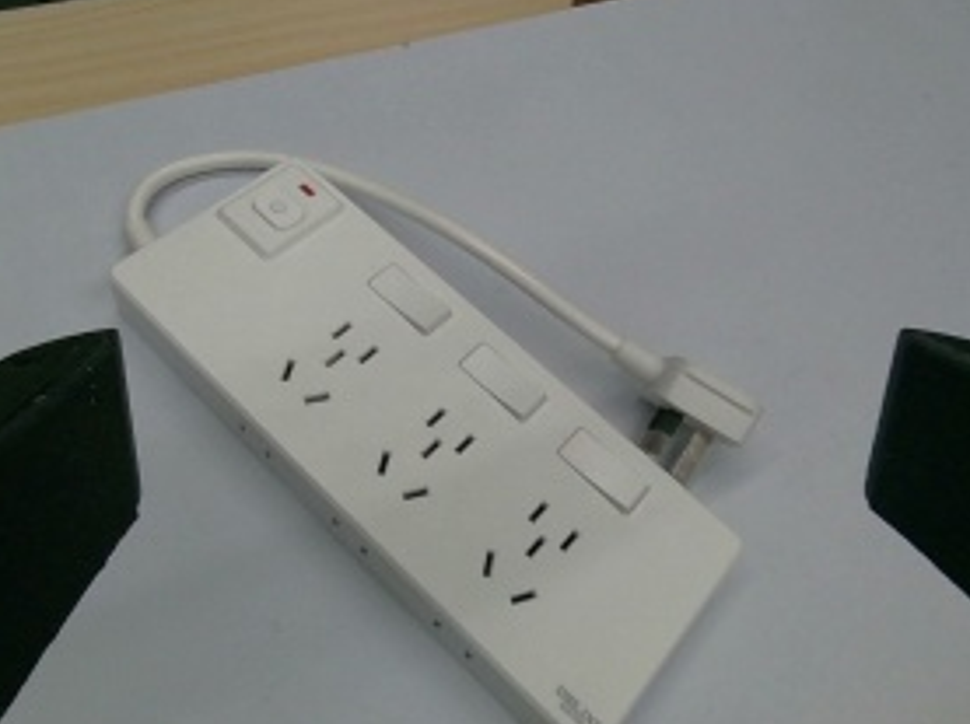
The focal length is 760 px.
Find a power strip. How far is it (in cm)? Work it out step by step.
Position in the image: (551, 554)
Edges: (202, 215), (664, 664)
Apparent size = √((664 − 202)² + (664 − 215)²) = 644 px
Physical size ≈ 21.1 cm
Distance from the camera = focal length × physical size / apparent size = 760 × 21.1 / 644 = 24.9 cm
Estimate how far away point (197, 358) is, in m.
0.244
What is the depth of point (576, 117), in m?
0.365
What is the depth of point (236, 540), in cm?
24.1
